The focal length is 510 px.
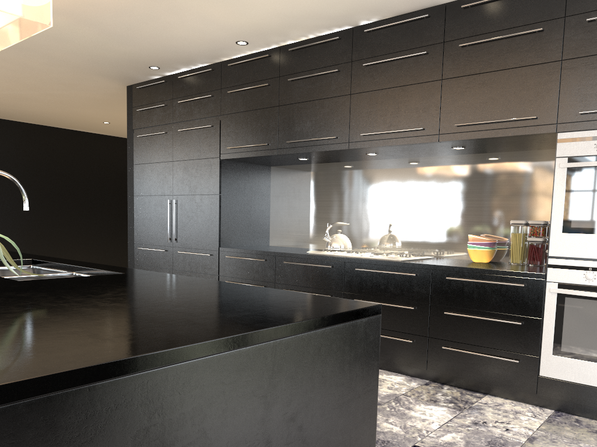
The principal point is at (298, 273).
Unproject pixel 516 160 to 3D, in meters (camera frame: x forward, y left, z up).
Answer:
(3.75, -1.59, 0.82)

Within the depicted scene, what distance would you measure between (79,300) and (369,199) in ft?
11.2

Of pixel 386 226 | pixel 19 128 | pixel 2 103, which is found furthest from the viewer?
pixel 19 128

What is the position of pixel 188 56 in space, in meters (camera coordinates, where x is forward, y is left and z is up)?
(4.58, 0.98, 1.93)

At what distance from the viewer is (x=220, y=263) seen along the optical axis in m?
4.86

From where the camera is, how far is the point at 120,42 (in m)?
4.27

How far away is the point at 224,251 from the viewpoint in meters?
4.80

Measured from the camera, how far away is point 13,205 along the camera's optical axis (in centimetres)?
811

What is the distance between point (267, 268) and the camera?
4469 millimetres

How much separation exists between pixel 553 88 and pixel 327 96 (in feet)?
5.31

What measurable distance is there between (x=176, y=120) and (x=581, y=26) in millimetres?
3606

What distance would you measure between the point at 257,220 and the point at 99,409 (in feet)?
14.5

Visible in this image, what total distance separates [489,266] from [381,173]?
141 centimetres

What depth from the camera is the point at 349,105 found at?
383 cm

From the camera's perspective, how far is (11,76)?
17.8 feet

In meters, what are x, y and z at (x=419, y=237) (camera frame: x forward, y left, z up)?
(4.28, -1.01, 0.30)

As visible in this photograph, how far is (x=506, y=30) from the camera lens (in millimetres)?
3084

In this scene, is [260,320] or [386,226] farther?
[386,226]

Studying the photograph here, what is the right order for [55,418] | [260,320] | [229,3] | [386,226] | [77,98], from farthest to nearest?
[77,98], [386,226], [229,3], [260,320], [55,418]

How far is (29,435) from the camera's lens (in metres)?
0.77

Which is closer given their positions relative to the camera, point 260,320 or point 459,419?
point 260,320

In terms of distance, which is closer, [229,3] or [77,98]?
[229,3]

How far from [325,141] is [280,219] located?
141 cm
